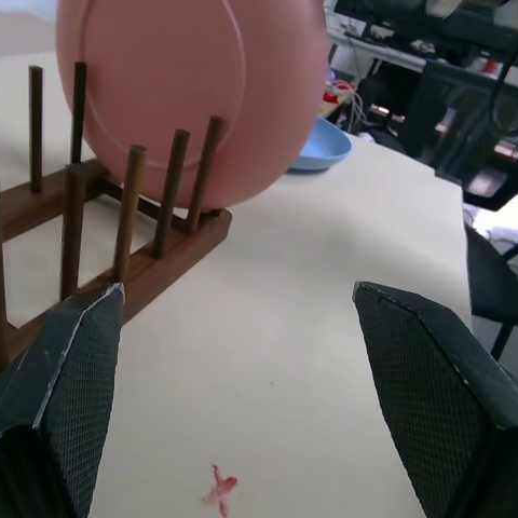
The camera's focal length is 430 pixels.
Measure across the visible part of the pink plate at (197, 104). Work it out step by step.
Actual size ≈ 15.1 cm
Edges: (86, 104), (321, 104)
Apparent size = 321 - 86 = 235 px
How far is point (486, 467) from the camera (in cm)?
6.0
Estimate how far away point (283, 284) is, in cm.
29.0
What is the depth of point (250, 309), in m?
0.262
